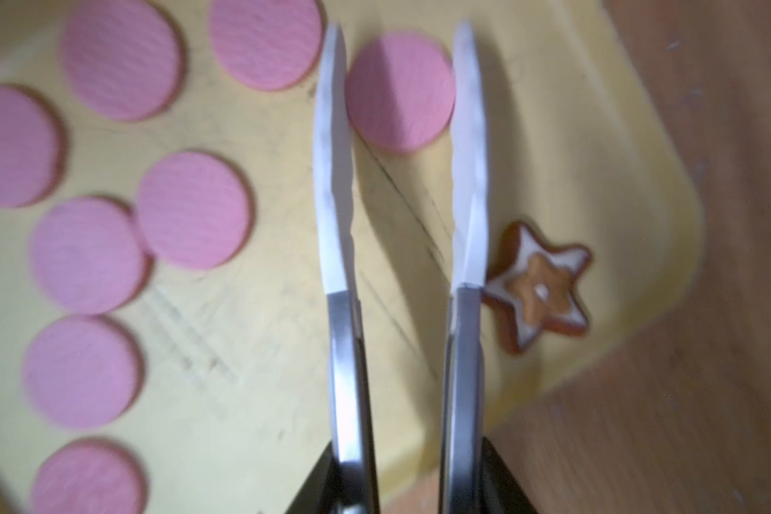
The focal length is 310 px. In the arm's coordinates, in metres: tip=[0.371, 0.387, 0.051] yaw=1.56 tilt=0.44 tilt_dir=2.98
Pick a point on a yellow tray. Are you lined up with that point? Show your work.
Yellow tray: at (225, 426)
Where the gripper would land: (396, 401)
Gap right in the image ≈ -0.071 m
Gap up in the image ≈ -0.010 m
Image right, in the arm's axes = (cos(yaw), sin(yaw)) = (cos(1.56), sin(1.56)) = (0.011, 1.000)
Image up, in the arm's axes = (-sin(yaw), cos(yaw)) = (-1.000, 0.011)
Move = gap right × image right + gap up × image up = -0.071 × (0.011, 1.000) + (-0.010) × (-1.000, 0.011) = (0.009, -0.071) m
Target = tip + move = (0.371, 0.387) + (0.009, -0.071) = (0.380, 0.316) m
Length of the move = √(0.009² + (-0.071)²) = 0.072 m
Lined up (within 0.02 m)? 0.072 ≥ 0.02, so no
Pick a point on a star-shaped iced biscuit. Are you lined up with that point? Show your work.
Star-shaped iced biscuit: at (530, 296)
Where the gripper would land: (396, 401)
Gap right in the image ≈ 0.050 m
Gap up in the image ≈ 0.044 m
Image right, in the arm's axes = (cos(yaw), sin(yaw)) = (cos(1.56), sin(1.56)) = (0.011, 1.000)
Image up, in the arm's axes = (-sin(yaw), cos(yaw)) = (-1.000, 0.011)
Move = gap right × image right + gap up × image up = 0.050 × (0.011, 1.000) + 0.044 × (-1.000, 0.011) = (-0.043, 0.050) m
Target = tip + move = (0.371, 0.387) + (-0.043, 0.050) = (0.328, 0.437) m
Length of the move = √((-0.043)² + 0.050²) = 0.066 m
Lined up (within 0.02 m)? 0.066 ≥ 0.02, so no
